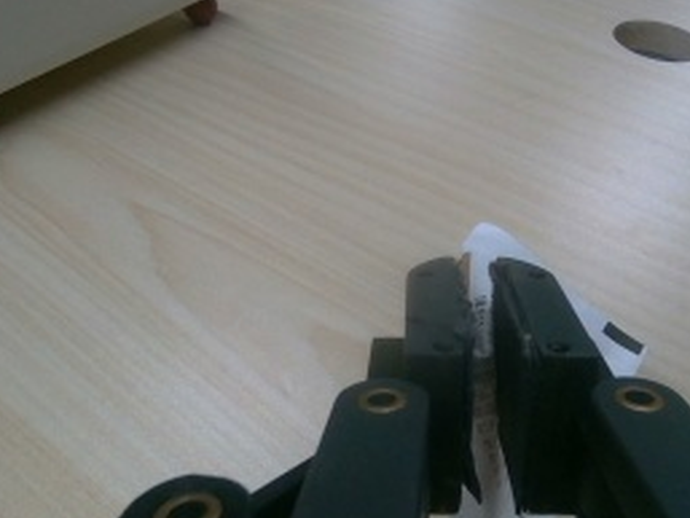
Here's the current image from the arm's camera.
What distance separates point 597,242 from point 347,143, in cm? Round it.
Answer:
10
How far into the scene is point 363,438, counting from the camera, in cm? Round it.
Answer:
6
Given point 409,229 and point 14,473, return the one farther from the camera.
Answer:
point 409,229
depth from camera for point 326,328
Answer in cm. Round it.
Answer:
17
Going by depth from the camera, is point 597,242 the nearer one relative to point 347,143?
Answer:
yes
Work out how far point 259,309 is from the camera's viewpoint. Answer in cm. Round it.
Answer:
18
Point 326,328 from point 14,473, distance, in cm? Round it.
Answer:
8
